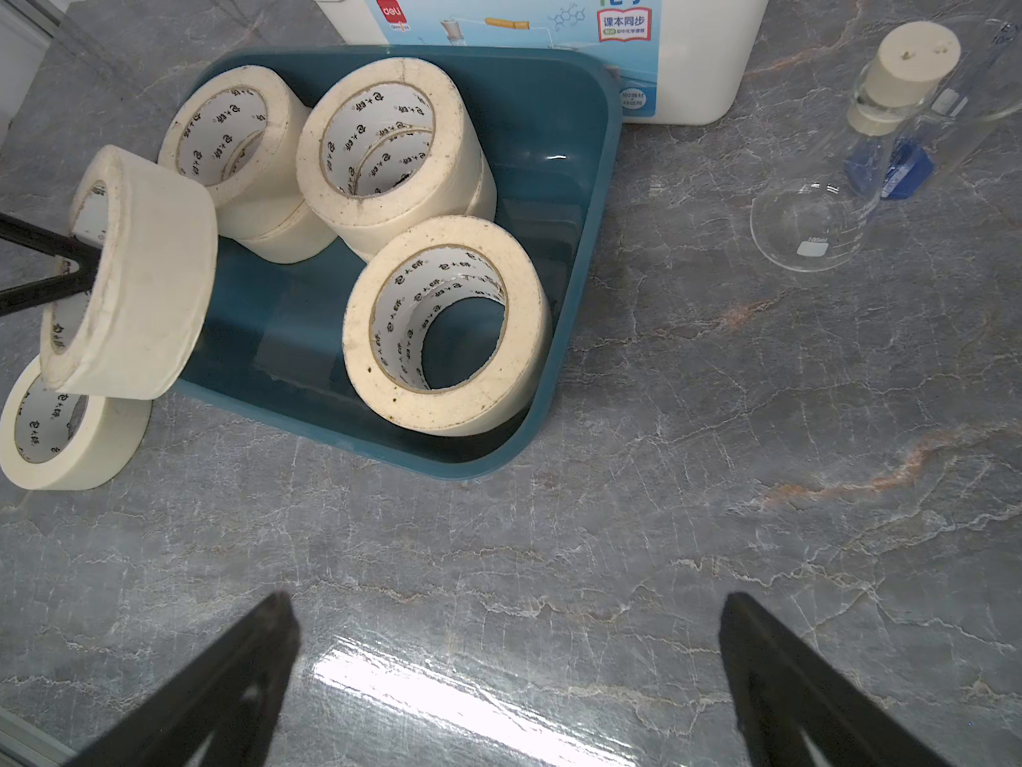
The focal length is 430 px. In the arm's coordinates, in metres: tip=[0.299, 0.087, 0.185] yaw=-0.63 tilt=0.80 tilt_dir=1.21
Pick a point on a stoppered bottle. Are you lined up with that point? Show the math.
Stoppered bottle: at (902, 80)
Going straight down, the gripper lands at: (581, 555)
Gap right in the image ≈ 0.137 m
Gap up in the image ≈ 0.168 m
Image right, in the arm's axes = (cos(yaw), sin(yaw)) = (cos(-0.63), sin(-0.63)) = (0.808, -0.589)
Image up, in the arm's axes = (-sin(yaw), cos(yaw)) = (0.589, 0.808)
Move = gap right × image right + gap up × image up = 0.137 × (0.808, -0.589) + 0.168 × (0.589, 0.808) = (0.210, 0.055) m
Goal = tip + move = (0.299, 0.087) + (0.210, 0.055) = (0.509, 0.142) m
Distance to move = √(0.210² + 0.055²) = 0.217 m
Lined up (within 0.02 m)? 0.217 ≥ 0.02, so no
